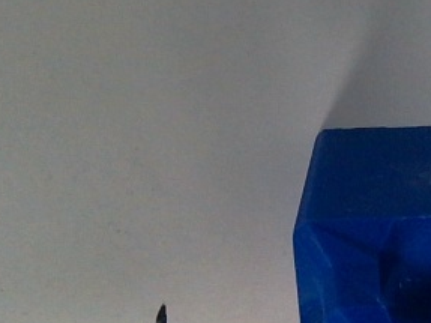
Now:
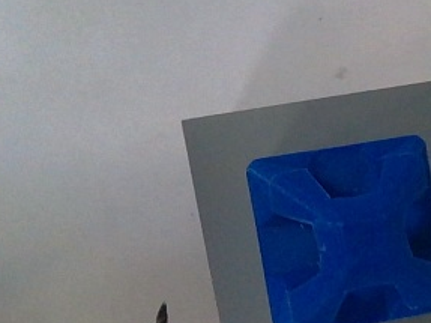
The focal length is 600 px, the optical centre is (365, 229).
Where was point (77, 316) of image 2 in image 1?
out of view
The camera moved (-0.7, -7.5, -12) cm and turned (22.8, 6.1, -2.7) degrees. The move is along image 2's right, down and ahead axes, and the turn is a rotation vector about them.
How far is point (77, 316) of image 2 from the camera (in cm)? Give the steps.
Same point in image 1: out of view, so can't triangulate
Estimated depth ≈ 25.9 cm
